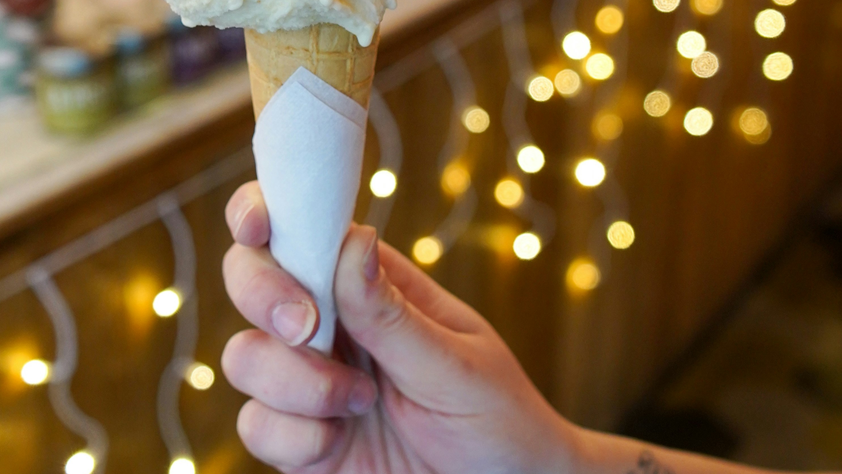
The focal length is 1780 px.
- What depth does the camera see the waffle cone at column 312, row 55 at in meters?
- Approx. 0.594 meters
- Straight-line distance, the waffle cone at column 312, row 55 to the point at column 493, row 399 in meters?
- Approx. 0.162 meters
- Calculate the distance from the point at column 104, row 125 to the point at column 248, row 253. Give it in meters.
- Approx. 0.273 meters
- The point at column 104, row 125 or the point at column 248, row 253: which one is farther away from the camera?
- The point at column 104, row 125
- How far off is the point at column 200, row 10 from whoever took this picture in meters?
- Approx. 0.580 meters
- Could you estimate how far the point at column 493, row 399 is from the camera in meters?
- Approx. 0.666 meters
